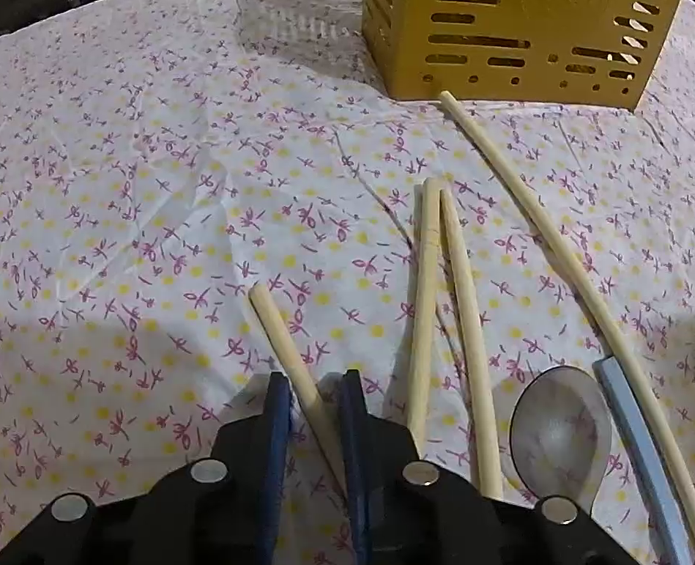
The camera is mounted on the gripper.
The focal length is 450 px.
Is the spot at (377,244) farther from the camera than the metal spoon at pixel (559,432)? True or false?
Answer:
true
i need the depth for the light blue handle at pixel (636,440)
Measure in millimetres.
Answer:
116 mm
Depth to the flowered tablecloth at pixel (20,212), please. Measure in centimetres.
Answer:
15.1 cm
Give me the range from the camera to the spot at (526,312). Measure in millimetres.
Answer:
141 mm
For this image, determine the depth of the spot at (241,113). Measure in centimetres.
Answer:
18.3 cm
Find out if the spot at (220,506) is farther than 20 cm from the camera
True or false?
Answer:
false
